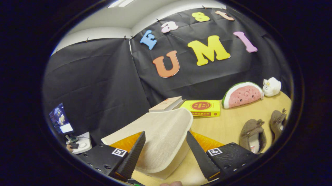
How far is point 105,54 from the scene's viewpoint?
2.506 feet

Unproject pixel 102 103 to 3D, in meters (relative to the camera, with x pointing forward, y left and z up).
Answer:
(0.754, 0.720, -0.136)

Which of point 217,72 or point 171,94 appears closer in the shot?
point 217,72

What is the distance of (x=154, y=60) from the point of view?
38.13 inches

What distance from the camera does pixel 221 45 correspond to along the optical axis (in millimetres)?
542

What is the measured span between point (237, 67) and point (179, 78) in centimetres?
63.2

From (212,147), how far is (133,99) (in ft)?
3.391

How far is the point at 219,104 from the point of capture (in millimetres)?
455

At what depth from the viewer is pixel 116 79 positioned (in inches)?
34.88

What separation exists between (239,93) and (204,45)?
617mm

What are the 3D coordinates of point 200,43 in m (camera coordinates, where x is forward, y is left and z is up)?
(0.648, -0.339, 0.575)

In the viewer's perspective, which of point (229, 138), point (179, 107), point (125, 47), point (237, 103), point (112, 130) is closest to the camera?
point (229, 138)

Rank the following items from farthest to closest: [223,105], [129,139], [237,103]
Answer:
[223,105] → [237,103] → [129,139]

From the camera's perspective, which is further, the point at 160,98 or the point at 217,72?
the point at 160,98

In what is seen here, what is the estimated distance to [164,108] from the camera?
52.5 cm

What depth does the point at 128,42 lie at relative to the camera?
1.008 metres

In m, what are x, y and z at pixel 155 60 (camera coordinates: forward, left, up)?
(0.961, 0.125, 0.452)

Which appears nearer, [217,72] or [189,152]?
[189,152]

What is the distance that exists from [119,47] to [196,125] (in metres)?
1.375

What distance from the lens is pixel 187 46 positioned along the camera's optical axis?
729 mm

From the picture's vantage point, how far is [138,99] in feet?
3.414

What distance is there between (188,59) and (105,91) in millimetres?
988

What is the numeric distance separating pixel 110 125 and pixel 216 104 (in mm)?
1079
